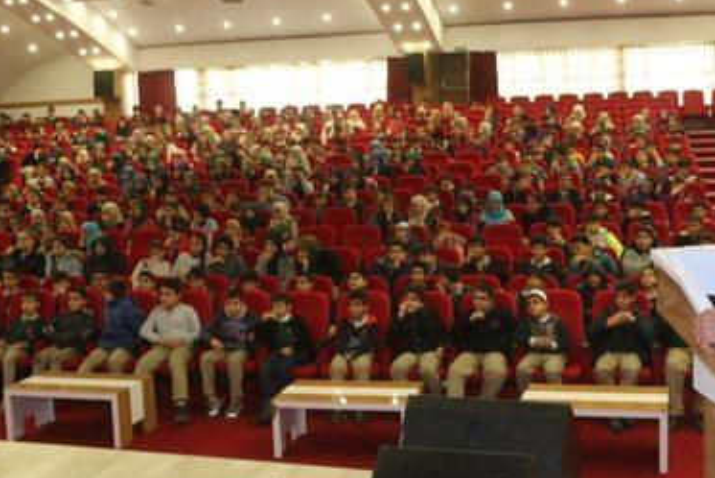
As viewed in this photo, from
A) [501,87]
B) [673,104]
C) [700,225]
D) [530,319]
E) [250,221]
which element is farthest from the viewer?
[501,87]

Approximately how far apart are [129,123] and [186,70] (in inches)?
182

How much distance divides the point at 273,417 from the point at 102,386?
1105 millimetres

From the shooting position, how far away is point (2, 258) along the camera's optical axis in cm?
946

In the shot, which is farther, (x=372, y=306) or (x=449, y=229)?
(x=449, y=229)

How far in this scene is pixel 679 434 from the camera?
18.2ft

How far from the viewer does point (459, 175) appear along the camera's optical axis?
1046 centimetres

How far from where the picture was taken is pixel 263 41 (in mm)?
21236

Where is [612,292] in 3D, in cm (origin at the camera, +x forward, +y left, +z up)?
(628, -171, -36)

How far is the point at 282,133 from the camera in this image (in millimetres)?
15300

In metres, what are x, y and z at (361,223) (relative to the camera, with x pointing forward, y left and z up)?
(9.52, -0.04, 0.16)

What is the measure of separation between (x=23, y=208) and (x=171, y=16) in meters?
9.12

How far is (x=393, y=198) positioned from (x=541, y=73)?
1147 centimetres

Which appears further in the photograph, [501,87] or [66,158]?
[501,87]

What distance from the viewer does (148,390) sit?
635cm

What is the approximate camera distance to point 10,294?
25.9ft

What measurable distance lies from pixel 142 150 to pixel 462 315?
903 centimetres

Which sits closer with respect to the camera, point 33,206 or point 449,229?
point 449,229

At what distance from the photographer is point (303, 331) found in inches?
258

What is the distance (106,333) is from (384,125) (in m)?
8.77

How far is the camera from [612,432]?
568cm

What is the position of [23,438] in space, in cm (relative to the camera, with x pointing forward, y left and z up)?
(639, 217, -130)

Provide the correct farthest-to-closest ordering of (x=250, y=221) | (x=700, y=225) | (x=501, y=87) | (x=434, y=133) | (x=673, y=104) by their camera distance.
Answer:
(x=501, y=87) > (x=673, y=104) > (x=434, y=133) > (x=250, y=221) > (x=700, y=225)
